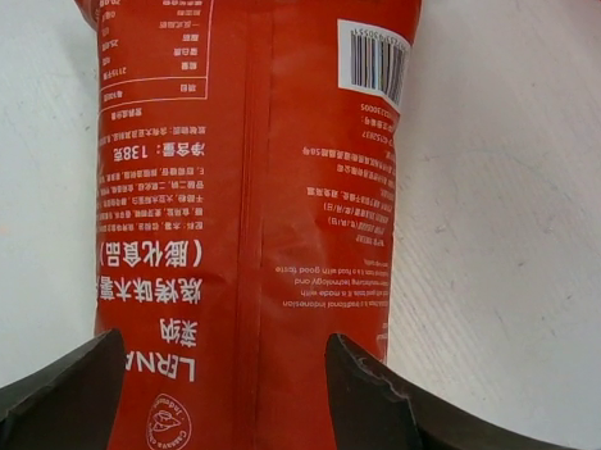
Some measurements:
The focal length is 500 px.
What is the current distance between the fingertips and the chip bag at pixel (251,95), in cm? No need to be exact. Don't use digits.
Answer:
Eleven centimetres.
